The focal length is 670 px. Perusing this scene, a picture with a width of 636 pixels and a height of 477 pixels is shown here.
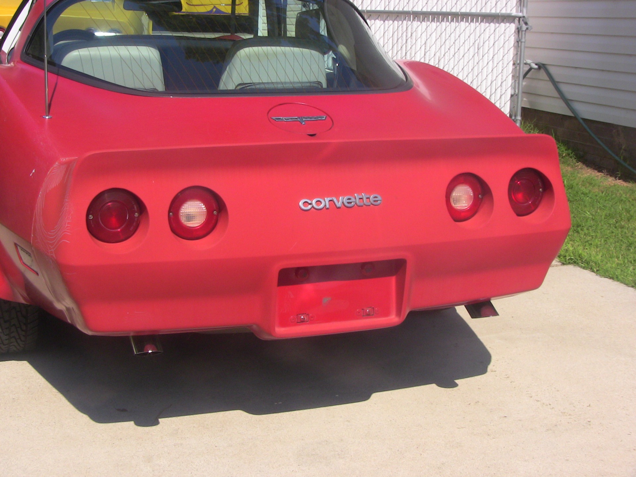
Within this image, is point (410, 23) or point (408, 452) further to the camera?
point (410, 23)

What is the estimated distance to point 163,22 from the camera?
120 inches

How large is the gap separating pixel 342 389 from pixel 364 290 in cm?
68

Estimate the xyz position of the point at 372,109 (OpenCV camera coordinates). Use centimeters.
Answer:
(22, -52, 271)

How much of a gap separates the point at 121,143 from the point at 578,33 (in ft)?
21.5

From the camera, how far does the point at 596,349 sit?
3252 millimetres

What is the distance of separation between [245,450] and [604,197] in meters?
4.48

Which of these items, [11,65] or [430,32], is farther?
[430,32]

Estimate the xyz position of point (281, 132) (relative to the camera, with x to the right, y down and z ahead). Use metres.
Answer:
(-0.13, -0.37, 2.38)

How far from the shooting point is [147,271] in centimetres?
209

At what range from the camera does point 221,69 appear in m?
2.87

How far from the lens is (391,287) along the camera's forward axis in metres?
2.40

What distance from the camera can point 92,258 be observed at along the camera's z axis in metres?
2.03

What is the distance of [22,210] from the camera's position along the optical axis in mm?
2215

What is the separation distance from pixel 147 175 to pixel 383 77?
1345 mm

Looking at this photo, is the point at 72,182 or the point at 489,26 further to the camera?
the point at 489,26

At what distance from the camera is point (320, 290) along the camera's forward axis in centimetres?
234

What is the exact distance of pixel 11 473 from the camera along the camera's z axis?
2285 millimetres

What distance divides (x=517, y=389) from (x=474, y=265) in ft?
2.51

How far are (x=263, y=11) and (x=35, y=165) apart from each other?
1477 millimetres

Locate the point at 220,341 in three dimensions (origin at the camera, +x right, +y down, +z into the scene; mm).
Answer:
(-482, 505, 3322)

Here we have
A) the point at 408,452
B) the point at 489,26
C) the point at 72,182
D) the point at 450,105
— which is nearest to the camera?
the point at 72,182

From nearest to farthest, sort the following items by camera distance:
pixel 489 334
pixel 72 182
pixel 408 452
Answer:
1. pixel 72 182
2. pixel 408 452
3. pixel 489 334
